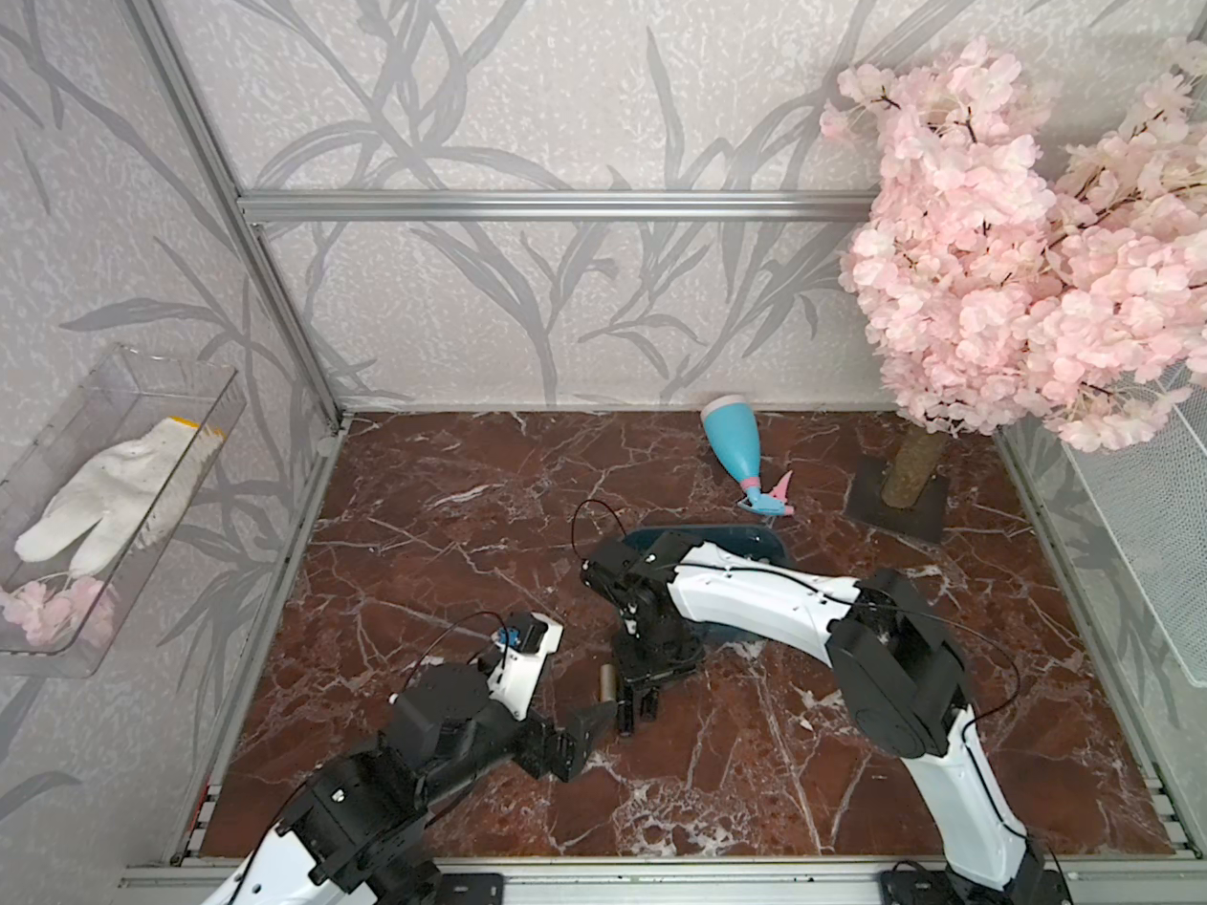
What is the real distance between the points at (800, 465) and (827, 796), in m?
0.511
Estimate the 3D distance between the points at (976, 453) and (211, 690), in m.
1.201
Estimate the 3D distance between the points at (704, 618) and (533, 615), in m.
0.162
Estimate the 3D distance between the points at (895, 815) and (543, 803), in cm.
41.0
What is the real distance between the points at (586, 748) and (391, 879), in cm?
21.5
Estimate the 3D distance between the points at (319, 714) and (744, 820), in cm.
54.1
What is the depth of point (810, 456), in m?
1.171
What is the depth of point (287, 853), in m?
0.510
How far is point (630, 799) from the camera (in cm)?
82.8
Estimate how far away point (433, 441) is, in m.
1.189
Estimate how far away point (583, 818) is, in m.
0.814
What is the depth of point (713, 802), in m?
0.825
